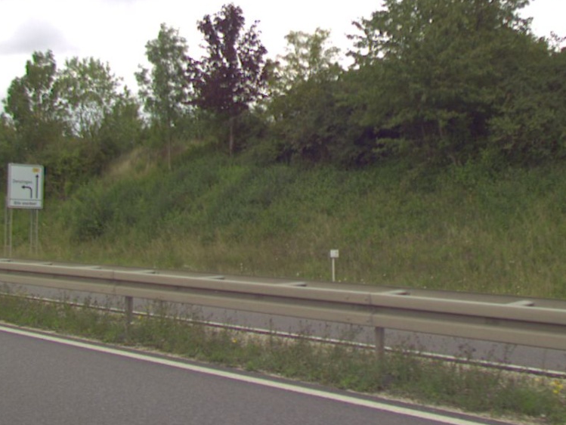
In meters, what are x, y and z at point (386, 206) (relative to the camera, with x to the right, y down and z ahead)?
(3.72, -0.24, 26.91)

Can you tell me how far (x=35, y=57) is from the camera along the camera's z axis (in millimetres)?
46865

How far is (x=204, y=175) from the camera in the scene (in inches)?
1439

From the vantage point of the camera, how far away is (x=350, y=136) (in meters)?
29.0

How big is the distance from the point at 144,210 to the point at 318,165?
29.1 ft

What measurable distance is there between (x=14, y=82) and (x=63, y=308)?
3759cm

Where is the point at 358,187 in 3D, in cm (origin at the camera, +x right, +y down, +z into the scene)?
(286, -91, 2850)

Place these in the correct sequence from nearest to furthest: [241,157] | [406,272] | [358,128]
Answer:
[406,272], [358,128], [241,157]

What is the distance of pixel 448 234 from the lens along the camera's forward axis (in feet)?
77.4

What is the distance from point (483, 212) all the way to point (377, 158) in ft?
20.5

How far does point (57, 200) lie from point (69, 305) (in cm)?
3204

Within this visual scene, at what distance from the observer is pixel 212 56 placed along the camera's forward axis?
36322 mm

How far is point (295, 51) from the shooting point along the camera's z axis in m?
34.4

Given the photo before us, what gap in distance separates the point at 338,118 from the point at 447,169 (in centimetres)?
521

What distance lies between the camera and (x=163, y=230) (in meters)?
32.7

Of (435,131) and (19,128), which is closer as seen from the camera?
(435,131)

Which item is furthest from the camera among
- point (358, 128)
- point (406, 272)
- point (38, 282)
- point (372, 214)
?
point (358, 128)

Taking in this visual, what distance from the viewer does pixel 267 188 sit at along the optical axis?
32648 millimetres

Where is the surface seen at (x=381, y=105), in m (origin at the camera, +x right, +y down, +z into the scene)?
(3.55, -3.73, 26.86)

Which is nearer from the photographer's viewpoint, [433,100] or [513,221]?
[513,221]

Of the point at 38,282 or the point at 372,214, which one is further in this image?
the point at 372,214

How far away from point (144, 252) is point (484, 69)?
15329 millimetres

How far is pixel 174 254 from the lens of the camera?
99.2ft
